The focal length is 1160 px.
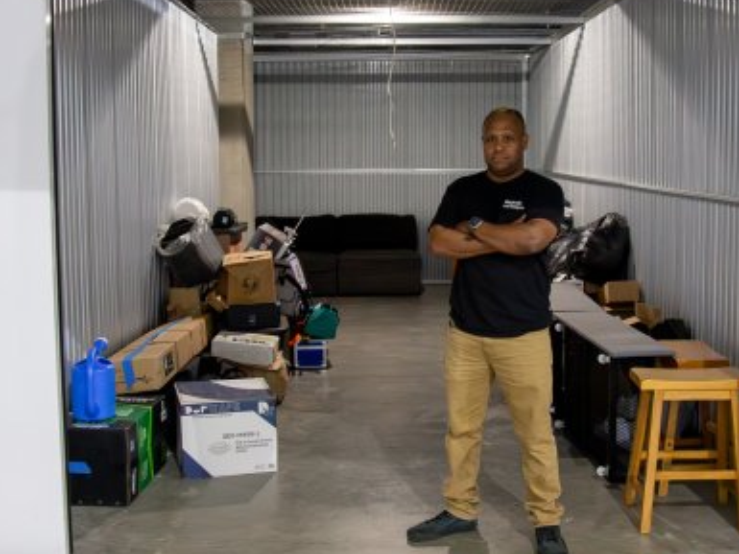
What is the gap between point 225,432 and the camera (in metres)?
6.03

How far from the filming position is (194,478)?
601 cm

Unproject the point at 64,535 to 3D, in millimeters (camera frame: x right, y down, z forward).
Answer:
(-1202, 1022, 4617)

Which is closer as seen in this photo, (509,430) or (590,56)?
(509,430)

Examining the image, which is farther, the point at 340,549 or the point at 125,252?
the point at 125,252

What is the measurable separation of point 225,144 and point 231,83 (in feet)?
1.97

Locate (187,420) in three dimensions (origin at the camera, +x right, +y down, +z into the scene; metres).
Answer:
(-0.93, 0.73, 5.96)

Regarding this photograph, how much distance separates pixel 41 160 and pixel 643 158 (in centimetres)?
463

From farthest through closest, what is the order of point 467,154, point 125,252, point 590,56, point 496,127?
point 467,154
point 590,56
point 125,252
point 496,127

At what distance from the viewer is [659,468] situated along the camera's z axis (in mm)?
5476

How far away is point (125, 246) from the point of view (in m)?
6.92

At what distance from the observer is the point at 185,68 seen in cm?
898

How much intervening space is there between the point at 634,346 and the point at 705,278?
0.97m

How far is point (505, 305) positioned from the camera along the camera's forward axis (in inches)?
180

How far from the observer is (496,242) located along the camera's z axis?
14.8ft

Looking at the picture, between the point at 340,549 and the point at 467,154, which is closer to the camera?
the point at 340,549

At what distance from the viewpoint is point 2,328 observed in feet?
14.9

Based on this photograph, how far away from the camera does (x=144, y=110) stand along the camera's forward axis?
754 cm

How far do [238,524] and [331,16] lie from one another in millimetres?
6595

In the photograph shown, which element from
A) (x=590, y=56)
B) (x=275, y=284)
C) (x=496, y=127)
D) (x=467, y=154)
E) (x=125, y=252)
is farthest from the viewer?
(x=467, y=154)

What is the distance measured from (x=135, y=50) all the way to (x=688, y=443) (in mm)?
4120

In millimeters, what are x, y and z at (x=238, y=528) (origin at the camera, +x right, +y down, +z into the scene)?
(-582, 1123, 5197)

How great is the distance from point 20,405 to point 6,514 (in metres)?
0.44
